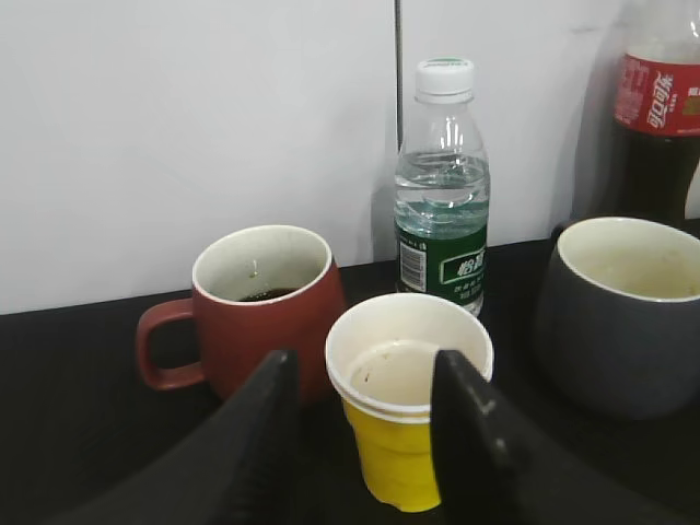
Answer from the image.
[request] Give me the range from the camera to the yellow paper cup at pixel [407, 438]. I need it in cm.
[reply] about 21.6 centimeters
[request] So how far away from us is the spot at [219, 70] in this picture? I need it in cm.
[reply] about 34.6 centimeters
[request] distance camera the spot at [315, 305]
I need it in cm.
[reply] about 28.3 centimeters
[request] Q: distance between the spot at [315, 305] and the yellow paper cup at pixel [407, 438]? I need it in cm.
[reply] about 9.0 centimeters
